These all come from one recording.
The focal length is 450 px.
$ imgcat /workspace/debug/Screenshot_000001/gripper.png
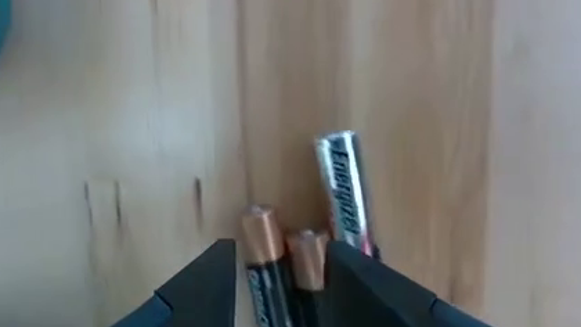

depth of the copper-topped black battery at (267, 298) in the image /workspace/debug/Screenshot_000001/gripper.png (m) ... 0.136
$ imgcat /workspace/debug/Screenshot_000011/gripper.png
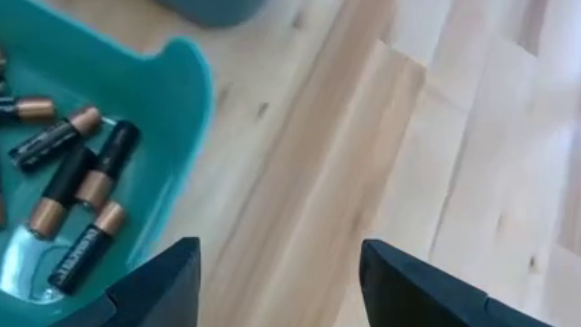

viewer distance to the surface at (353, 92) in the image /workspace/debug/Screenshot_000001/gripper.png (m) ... 0.142
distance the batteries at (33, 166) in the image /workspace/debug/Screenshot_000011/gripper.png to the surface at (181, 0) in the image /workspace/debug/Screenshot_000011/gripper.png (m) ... 0.129
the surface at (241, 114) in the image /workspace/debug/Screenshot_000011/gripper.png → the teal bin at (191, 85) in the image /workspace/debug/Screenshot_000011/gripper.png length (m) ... 0.084
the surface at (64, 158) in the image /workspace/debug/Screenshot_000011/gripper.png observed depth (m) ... 0.215
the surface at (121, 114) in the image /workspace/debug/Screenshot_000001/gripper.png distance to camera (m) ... 0.136
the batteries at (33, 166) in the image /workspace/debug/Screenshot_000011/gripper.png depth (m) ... 0.209
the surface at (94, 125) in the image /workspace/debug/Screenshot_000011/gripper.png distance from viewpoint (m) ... 0.226
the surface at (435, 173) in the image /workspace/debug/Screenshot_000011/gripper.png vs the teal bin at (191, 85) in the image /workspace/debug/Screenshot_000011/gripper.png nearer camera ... teal bin at (191, 85) in the image /workspace/debug/Screenshot_000011/gripper.png
